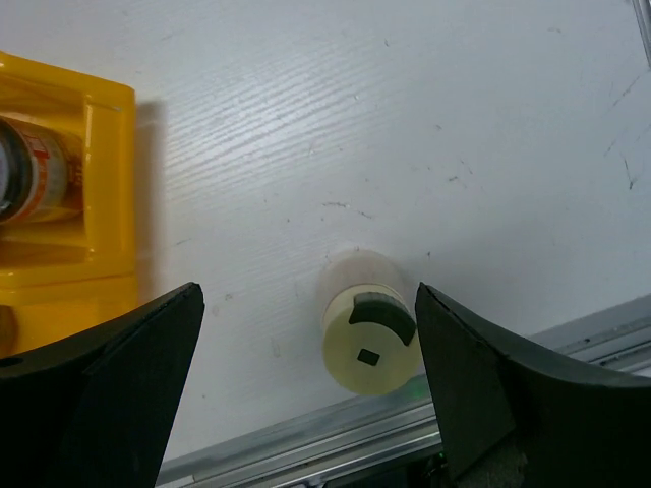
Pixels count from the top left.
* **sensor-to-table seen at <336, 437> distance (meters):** 0.310
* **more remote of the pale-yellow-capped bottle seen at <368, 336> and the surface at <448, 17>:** surface at <448, 17>
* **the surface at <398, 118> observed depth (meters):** 0.273
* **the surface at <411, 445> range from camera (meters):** 0.307
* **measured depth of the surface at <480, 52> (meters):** 0.266
